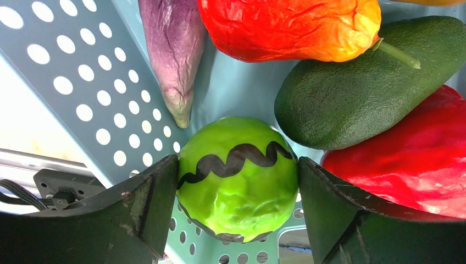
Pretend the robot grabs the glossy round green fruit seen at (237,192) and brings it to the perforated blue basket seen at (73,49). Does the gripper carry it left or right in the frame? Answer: left
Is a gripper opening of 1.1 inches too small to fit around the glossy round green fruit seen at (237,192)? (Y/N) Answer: Y
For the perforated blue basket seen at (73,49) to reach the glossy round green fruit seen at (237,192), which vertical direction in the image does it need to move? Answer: down
